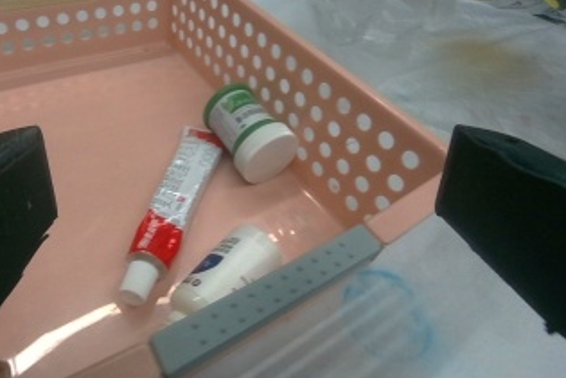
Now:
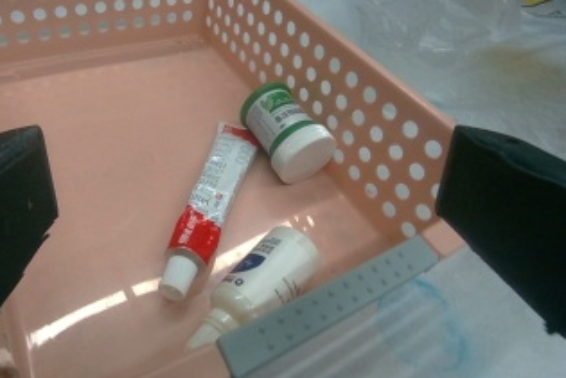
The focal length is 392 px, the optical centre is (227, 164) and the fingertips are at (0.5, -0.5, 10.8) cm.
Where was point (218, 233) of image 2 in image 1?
[179, 235]
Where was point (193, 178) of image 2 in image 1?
[157, 182]
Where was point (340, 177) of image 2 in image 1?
[304, 174]
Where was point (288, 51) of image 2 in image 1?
[248, 52]
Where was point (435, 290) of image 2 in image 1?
[401, 281]
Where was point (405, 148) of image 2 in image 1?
[360, 141]
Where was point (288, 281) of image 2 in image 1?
[246, 279]
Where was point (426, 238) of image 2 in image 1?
[369, 226]
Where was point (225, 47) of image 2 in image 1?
[191, 52]
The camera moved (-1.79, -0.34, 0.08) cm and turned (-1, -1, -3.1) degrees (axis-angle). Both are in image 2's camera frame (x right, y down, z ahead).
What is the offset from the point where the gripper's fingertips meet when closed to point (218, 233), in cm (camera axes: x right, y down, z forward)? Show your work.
Same point in image 1: (179, 235)
Lens distortion: small
With the camera's turn undone = (179, 235) rotated by (1, 1, 3.1) degrees = (182, 225)
Parallax in x = 182 − 218 = -36 px
Pixels from centre = 182 − 227 = -45 px
Depth = (focal length × move right − pixels from centre × move ahead) / parallax = (392 × (-1.79) − (-45) × 0.08) / (-36) = (-701.68 − (-3.6)) / (-36) = -698.08 / (-36) = 19.4 cm
Right of the camera = (x − centre x) × depth / focal length = (218 − 227) × 19.4 / 392 = -0.4 cm
Down from the camera = (y − centre y) × depth / focal length = (233 − 164) × 19.4 / 392 = 3.4 cm
Offset = (right, down, depth) − fingertips = (-0.4, 3.4, 19.4) − (0.5, -0.5, 10.8) = (-0.9, 3.9, 8.6) cm
Would the fingertips close on that exact spot? no
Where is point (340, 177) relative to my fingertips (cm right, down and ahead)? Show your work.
Same point in image 1: (304, 174)
Lens distortion: small
With the camera's turn undone = (304, 174) rotated by (1, 1, 3.1) degrees = (311, 172)
Parallax in x = 311 − 340 = -29 px
Pixels from centre = 311 − 227 = 84 px
Depth = (focal length × move right − pixels from centre × move ahead) / parallax = (392 × (-1.79) − 84 × 0.08) / (-29) = (-701.68 − 6.72) / (-29) = -708.4 / (-29) = 24.4 cm
Right of the camera = (x − centre x) × depth / focal length = (340 − 227) × 24.4 / 392 = 7.0 cm
Down from the camera = (y − centre y) × depth / focal length = (177 − 164) × 24.4 / 392 = 0.8 cm
Offset = (right, down, depth) − fingertips = (7.0, 0.8, 24.4) − (0.5, -0.5, 10.8) = (6.5, 1.3, 13.6) cm
Would the fingertips close on that exact spot? no
